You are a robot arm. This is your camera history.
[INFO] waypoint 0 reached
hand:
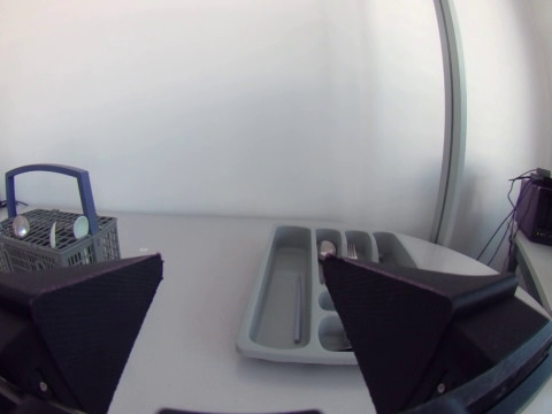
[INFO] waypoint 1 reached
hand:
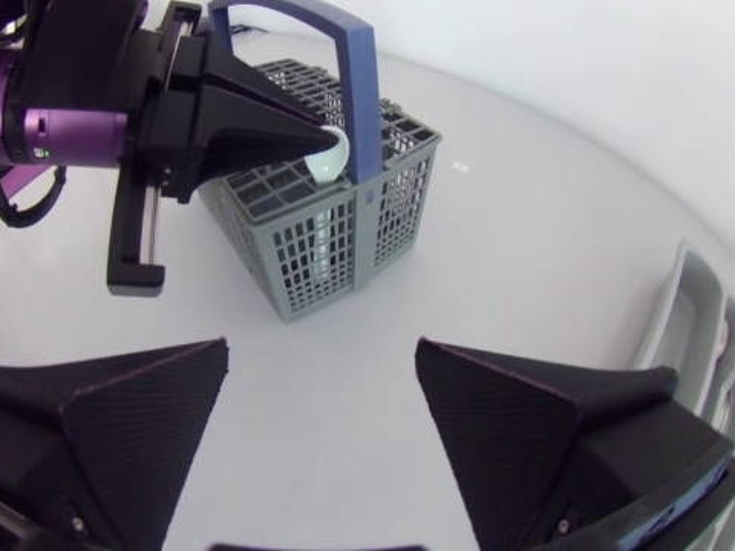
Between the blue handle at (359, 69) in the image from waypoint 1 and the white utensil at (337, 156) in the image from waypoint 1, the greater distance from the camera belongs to the white utensil.
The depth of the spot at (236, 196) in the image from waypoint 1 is 7.3 inches.
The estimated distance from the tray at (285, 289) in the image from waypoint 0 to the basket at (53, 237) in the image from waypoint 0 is 14.3 inches.
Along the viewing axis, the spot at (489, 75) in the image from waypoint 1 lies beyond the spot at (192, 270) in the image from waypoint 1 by 9.3 inches.
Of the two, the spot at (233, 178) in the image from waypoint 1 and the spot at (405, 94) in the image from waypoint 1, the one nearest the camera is the spot at (233, 178) in the image from waypoint 1.
